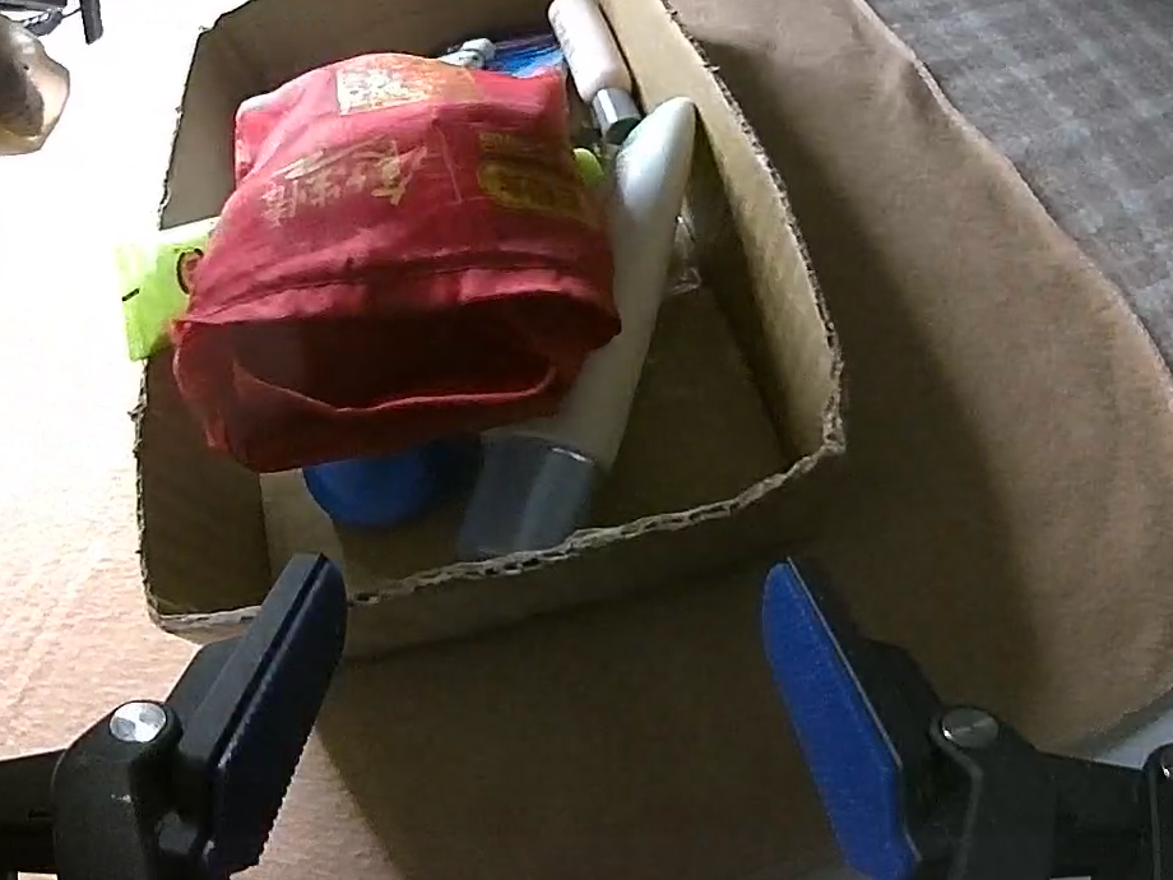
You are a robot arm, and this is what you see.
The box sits twenty-one centimetres from the camera.
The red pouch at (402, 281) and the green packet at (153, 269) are ten centimetres apart.
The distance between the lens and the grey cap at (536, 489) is eighteen centimetres.
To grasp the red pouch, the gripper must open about ten centimetres.
